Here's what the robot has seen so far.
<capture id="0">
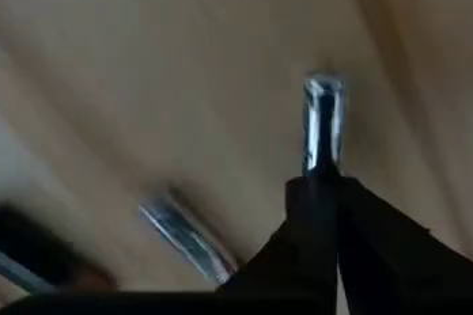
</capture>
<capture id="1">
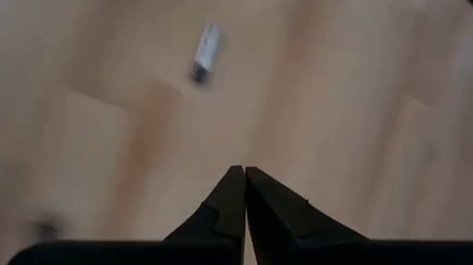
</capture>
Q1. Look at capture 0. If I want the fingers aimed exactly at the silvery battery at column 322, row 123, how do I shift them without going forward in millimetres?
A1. left 3; up 19

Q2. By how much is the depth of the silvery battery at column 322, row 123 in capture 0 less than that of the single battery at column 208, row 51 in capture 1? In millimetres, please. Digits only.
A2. 101

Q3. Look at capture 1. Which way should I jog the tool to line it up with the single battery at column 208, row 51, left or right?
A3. left

